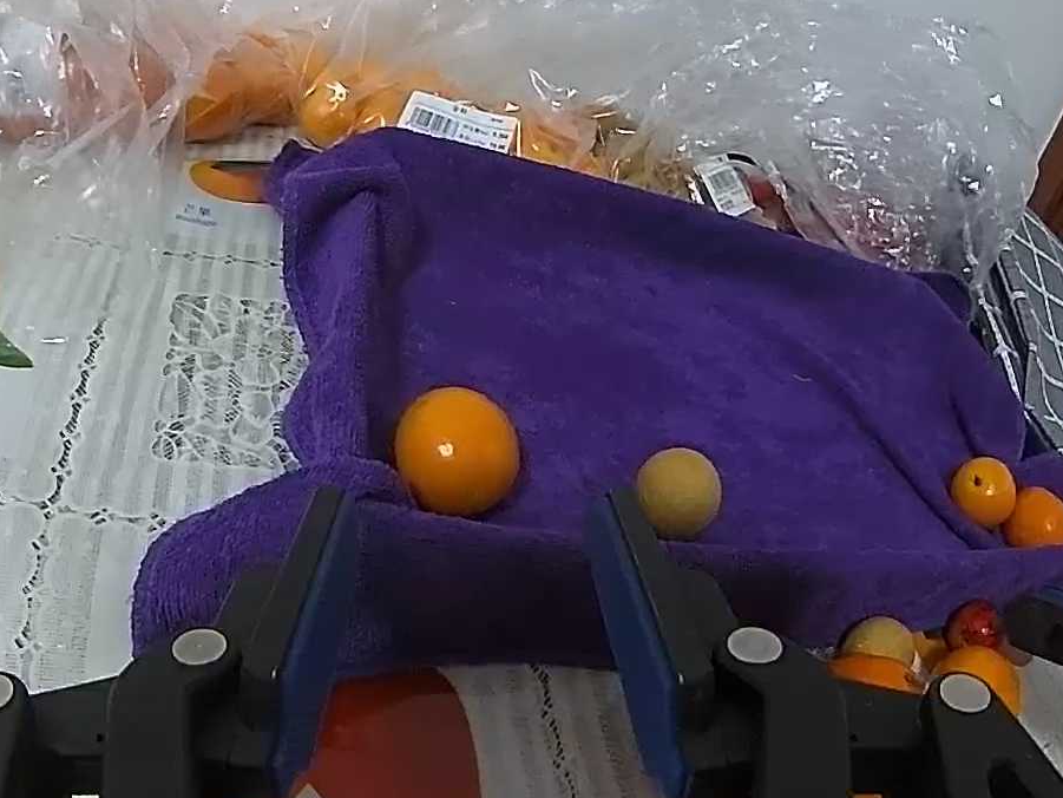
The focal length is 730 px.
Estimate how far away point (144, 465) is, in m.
0.179
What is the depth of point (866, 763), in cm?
6.0
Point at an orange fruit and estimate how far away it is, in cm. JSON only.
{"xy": [458, 450], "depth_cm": 18.1}
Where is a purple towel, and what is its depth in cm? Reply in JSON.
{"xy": [628, 321], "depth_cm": 30.2}
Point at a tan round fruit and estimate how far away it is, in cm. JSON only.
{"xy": [680, 492], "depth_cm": 20.0}
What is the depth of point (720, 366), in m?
0.296
